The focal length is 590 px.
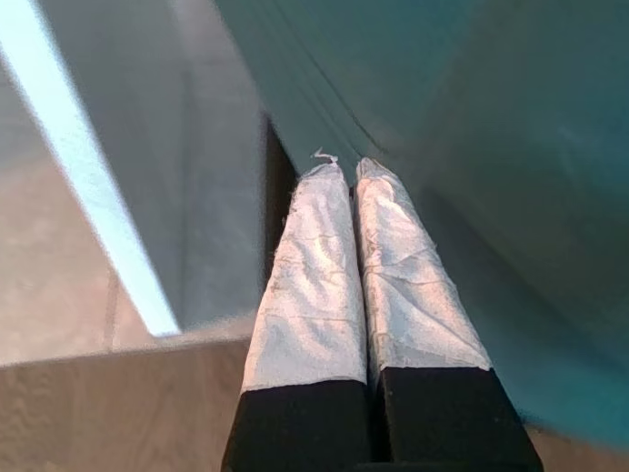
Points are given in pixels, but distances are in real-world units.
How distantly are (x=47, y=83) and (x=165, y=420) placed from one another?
47.3cm

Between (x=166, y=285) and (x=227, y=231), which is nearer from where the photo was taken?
(x=166, y=285)

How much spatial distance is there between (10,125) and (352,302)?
1.16m

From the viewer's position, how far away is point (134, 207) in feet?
2.11

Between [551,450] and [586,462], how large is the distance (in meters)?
0.04

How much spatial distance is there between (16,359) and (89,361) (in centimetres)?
10.4

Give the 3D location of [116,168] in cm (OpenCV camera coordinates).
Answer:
(-19.7, -6.7, 58.2)

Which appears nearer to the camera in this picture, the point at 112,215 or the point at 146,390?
the point at 112,215

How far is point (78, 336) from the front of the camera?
0.83 m

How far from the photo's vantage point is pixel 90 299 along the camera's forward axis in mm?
869

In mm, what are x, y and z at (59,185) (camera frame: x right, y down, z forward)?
(-439, -86, 1003)

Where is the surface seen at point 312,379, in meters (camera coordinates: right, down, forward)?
(0.000, 0.021, 0.088)

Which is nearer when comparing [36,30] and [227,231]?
[36,30]

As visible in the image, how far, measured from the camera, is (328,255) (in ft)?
0.38

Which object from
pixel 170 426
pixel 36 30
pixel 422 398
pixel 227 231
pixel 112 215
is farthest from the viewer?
pixel 227 231

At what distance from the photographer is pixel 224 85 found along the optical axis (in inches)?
45.14

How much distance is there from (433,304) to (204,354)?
29.75 inches

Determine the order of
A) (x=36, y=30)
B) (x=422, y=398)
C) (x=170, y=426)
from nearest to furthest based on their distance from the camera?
(x=422, y=398) < (x=36, y=30) < (x=170, y=426)

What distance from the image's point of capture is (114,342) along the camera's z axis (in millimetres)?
830

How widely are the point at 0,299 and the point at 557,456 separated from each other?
796 millimetres

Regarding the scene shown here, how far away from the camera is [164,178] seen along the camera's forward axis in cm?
82.8

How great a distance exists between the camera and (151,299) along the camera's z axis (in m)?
0.75

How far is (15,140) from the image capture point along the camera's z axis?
1065 millimetres
